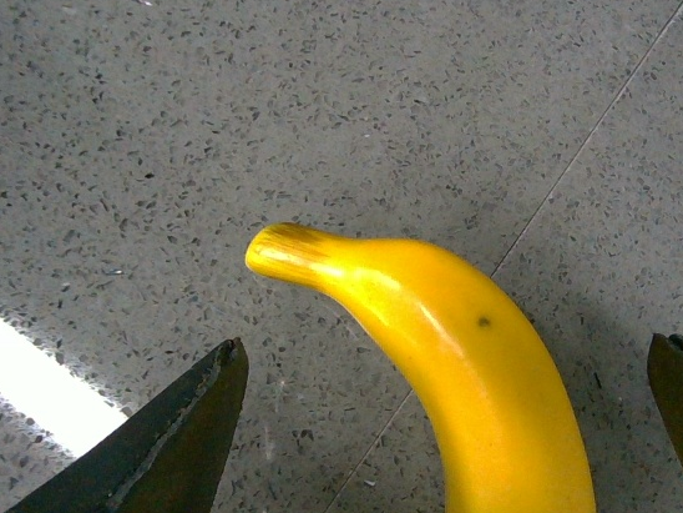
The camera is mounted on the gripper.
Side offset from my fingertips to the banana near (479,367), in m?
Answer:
About 0.014 m to the right, I think.
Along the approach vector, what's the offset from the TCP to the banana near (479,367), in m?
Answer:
It's 0.017 m.
